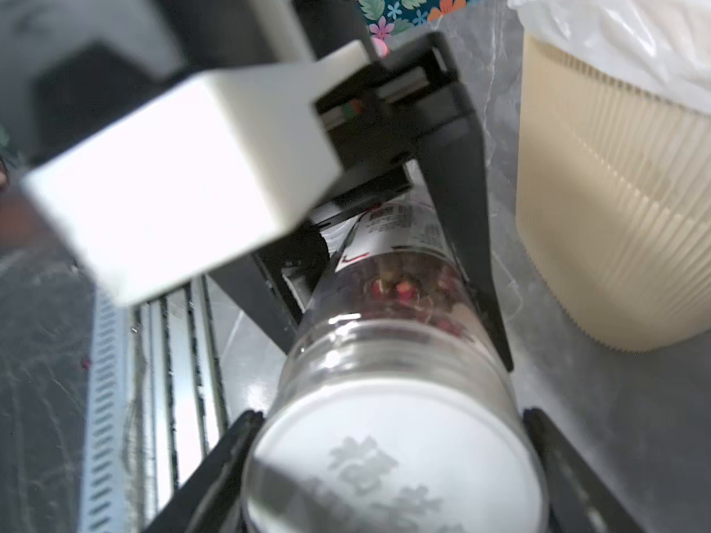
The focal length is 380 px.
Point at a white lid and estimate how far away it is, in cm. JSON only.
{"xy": [415, 476], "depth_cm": 7.4}
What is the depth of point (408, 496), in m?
0.074
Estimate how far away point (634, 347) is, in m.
0.340
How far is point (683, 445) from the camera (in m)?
0.310
